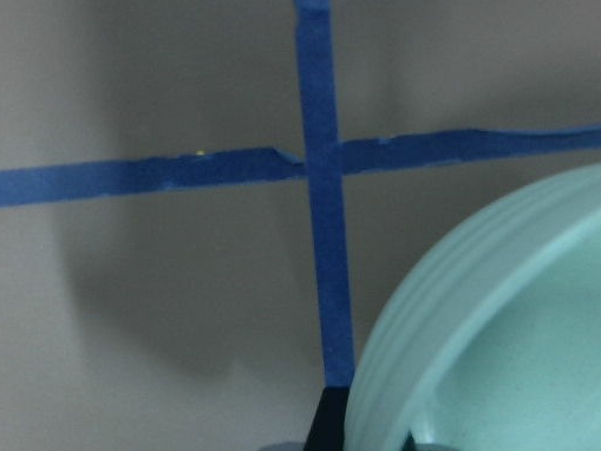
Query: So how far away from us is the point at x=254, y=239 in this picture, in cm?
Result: About 15.9 cm.
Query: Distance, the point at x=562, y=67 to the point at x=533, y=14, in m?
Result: About 0.018 m.
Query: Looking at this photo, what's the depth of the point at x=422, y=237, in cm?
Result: About 16.6 cm.
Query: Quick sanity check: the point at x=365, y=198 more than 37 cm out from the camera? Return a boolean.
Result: False
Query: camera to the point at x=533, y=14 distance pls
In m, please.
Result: About 0.154 m.
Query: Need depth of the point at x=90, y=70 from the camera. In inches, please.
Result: About 5.7 in.
